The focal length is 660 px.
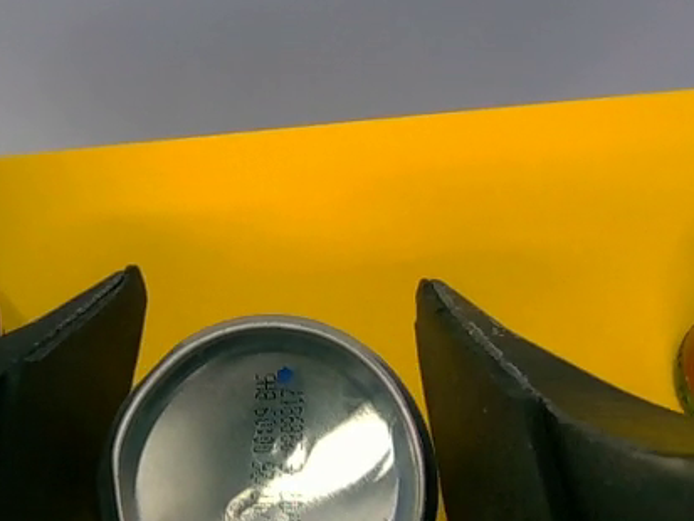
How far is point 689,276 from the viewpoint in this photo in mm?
279

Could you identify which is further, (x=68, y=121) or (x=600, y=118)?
(x=68, y=121)

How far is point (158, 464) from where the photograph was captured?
103 millimetres

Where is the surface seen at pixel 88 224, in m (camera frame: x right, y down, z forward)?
(-0.102, -0.014, 0.253)

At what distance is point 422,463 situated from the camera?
10.5 centimetres

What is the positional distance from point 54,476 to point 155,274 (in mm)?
156

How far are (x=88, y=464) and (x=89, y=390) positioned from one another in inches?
0.50

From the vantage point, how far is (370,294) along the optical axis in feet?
0.843

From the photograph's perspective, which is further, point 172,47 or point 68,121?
point 68,121

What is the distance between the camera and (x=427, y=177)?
28.3cm

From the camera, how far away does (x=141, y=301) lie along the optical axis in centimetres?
14.7

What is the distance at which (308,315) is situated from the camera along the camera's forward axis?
250 millimetres

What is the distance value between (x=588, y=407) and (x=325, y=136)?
21.9 cm

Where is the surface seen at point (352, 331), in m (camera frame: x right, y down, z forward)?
(0.002, 0.026, 0.250)

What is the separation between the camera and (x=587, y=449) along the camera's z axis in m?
0.062

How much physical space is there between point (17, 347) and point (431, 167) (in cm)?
21.4

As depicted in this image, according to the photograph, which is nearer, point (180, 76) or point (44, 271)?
point (44, 271)
